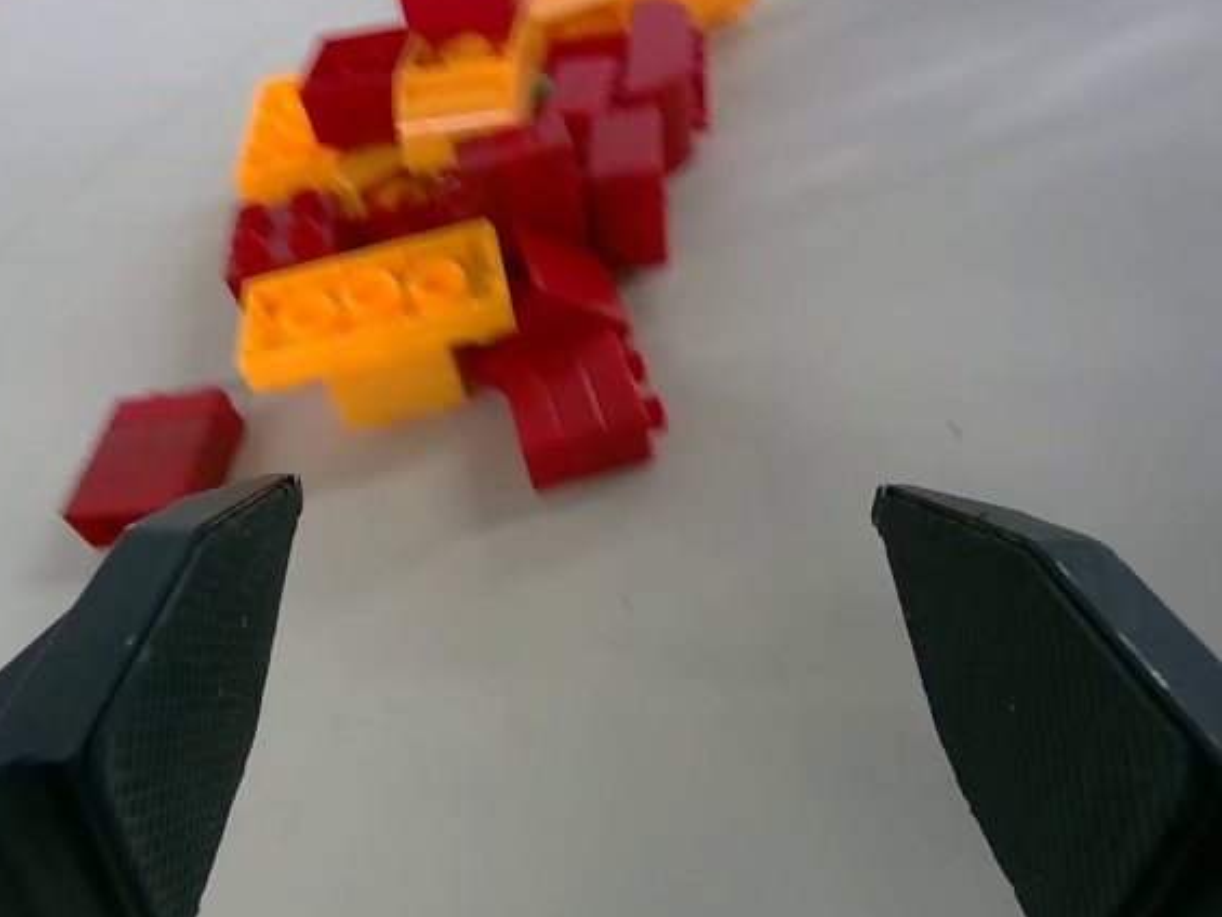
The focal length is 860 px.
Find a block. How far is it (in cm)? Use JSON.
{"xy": [167, 444], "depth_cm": 19.3}
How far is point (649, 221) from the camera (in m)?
0.210
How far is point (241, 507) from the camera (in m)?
0.085
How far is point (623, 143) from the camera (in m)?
0.209
